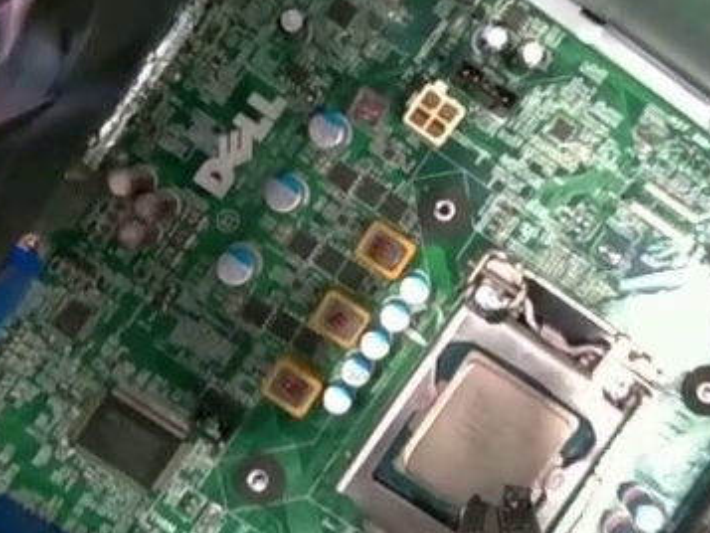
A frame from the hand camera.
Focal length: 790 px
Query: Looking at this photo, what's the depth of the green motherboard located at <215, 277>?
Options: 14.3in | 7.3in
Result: 7.3in
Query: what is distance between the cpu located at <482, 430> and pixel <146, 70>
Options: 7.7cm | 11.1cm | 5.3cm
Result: 11.1cm
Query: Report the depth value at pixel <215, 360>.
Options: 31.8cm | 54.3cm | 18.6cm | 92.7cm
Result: 18.6cm
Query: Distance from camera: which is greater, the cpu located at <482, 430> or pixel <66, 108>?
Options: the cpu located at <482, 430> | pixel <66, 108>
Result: the cpu located at <482, 430>
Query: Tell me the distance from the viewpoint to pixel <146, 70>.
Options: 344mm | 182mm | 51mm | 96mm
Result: 182mm
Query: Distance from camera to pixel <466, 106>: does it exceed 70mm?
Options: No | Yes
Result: Yes
